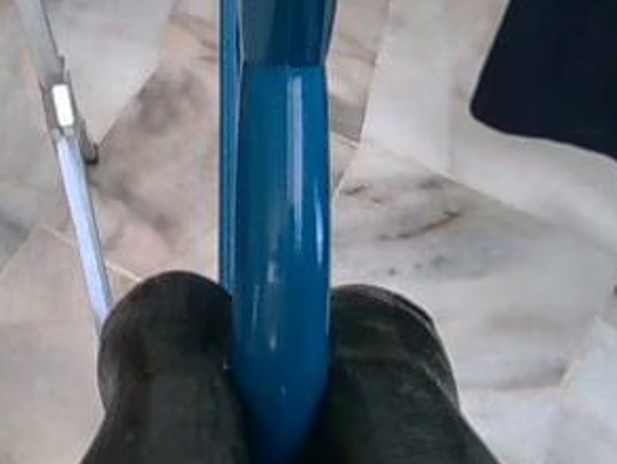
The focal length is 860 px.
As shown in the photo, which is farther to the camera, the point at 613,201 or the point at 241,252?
the point at 613,201

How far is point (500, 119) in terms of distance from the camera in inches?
38.30

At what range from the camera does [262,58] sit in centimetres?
7.0

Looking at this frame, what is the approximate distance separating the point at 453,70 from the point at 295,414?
1189 millimetres

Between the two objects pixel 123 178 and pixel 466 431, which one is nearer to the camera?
pixel 466 431

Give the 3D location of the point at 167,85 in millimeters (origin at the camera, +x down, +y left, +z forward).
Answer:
(-196, 191, 1153)

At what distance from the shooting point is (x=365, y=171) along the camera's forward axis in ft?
3.56

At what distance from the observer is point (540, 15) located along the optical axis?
83.9cm

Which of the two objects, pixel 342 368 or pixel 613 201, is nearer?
pixel 342 368

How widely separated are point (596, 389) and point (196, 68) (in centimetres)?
64.7

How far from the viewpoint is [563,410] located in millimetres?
902

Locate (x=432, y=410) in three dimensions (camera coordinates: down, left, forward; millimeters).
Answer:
(14, -10, 69)

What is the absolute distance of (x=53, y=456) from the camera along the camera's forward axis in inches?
31.62

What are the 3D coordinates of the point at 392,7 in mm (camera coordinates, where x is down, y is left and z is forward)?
(-326, -119, 1302)

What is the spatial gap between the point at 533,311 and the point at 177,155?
0.46 meters

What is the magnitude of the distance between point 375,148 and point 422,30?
0.830 feet

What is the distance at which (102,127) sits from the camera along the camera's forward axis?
1092 mm

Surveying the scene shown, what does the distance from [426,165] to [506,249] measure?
0.15 meters

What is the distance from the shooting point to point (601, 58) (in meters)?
0.86

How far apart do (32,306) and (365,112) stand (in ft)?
1.66

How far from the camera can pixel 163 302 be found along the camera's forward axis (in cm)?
8.2
